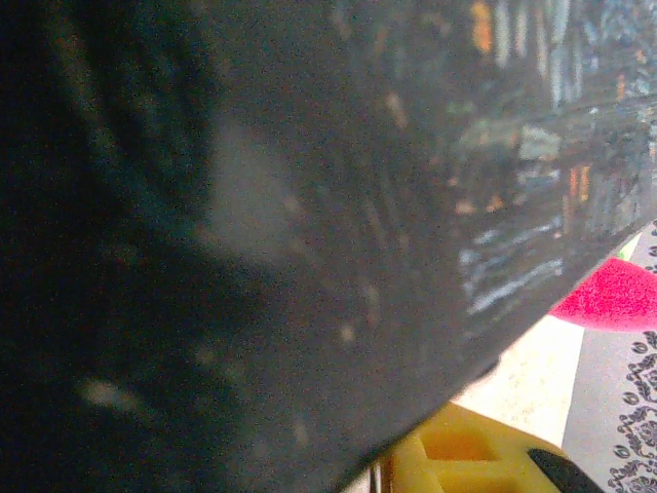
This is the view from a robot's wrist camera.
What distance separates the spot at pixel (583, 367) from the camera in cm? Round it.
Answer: 50
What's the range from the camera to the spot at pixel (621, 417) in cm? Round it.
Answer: 46
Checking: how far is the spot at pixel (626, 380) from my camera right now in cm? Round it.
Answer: 46
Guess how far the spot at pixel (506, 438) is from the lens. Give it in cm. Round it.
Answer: 6
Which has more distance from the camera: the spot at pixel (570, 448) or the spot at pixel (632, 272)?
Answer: spot at pixel (570, 448)
